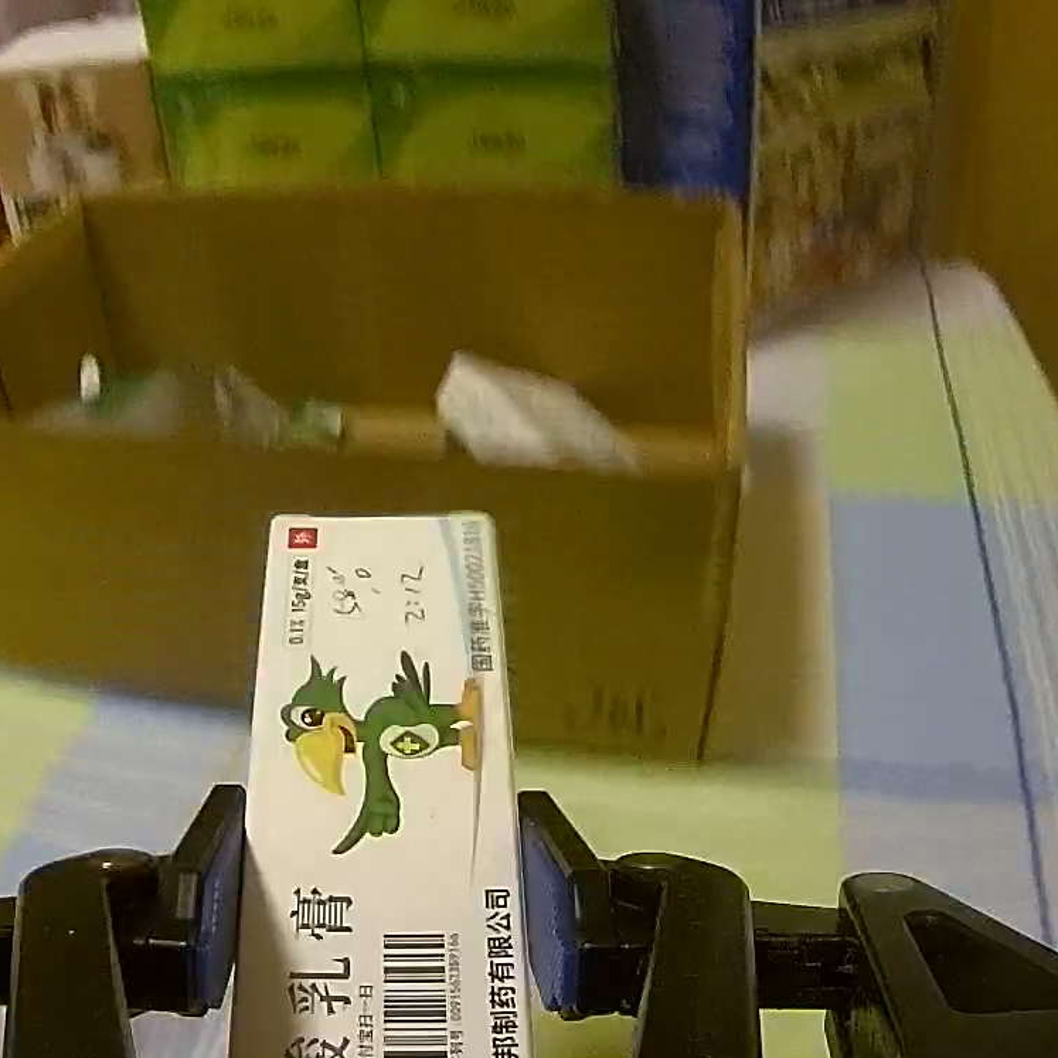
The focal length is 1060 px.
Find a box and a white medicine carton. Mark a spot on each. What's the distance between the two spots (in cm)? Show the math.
Box: pixel (326, 560), depth ≈ 15.6 cm
White medicine carton: pixel (383, 799), depth ≈ 13.0 cm
Gap in the image plane ≈ 3.1 cm
Depth gap = 15.6 - 13.0 = 2.6 cm
Total distance = sqrt(gap in the image plane^2 + depth gap^2) = sqrt(3.1^2 + 2.6^2) = 4.0 cm
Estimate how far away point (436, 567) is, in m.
0.154
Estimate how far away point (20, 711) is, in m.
0.413
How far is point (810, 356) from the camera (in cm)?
55.8
